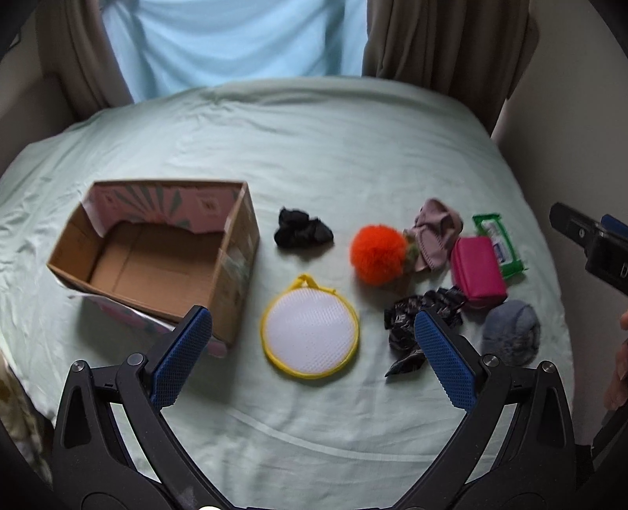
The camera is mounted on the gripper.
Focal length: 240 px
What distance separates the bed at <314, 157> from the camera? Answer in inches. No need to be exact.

17 inches.

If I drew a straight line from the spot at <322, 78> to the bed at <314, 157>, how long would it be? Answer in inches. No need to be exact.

14 inches.

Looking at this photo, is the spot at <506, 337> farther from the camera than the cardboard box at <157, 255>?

No.

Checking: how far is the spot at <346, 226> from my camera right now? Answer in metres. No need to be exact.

0.35 metres.

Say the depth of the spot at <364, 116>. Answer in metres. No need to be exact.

0.54 metres.

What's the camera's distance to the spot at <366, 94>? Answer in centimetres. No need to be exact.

56 centimetres.

